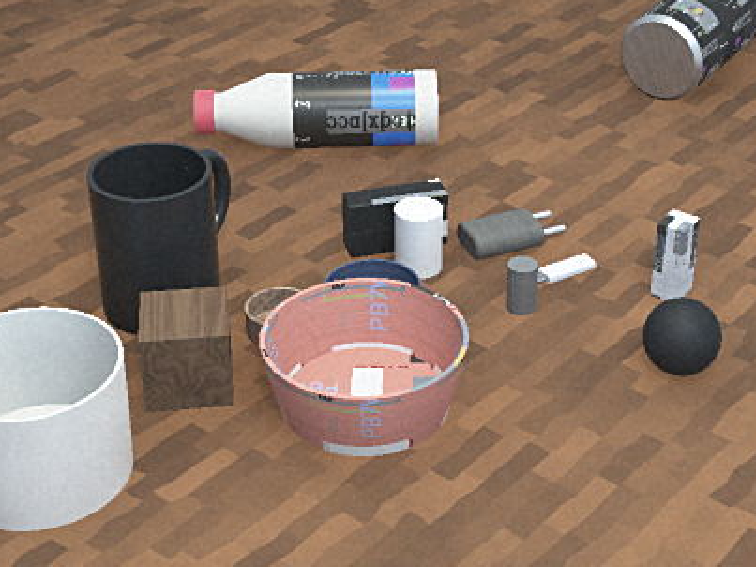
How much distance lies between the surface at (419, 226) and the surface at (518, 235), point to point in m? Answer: 0.07
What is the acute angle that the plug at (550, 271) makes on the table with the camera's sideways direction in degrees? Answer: 29
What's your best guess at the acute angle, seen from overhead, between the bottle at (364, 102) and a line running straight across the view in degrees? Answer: 2
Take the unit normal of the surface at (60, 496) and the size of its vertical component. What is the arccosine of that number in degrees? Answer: 89
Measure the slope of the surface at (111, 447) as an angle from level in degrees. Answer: 89
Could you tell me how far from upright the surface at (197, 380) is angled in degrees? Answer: 0
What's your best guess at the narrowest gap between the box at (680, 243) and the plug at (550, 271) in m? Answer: 0.04
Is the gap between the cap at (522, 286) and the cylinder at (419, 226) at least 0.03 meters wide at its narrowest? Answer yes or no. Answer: Yes
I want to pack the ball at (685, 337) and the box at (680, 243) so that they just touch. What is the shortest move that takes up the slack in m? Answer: 0.04
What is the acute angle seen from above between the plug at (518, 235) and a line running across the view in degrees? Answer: 22
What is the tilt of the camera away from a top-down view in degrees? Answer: 57
